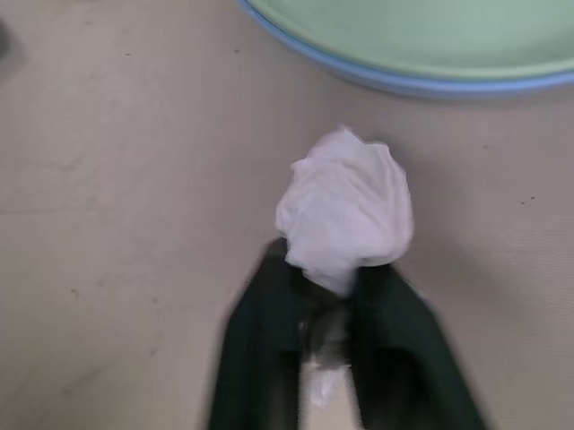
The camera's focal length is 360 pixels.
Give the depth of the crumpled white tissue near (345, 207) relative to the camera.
72 millimeters
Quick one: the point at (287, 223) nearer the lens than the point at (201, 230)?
Yep
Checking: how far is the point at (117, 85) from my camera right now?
156 millimeters
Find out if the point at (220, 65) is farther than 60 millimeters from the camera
Yep
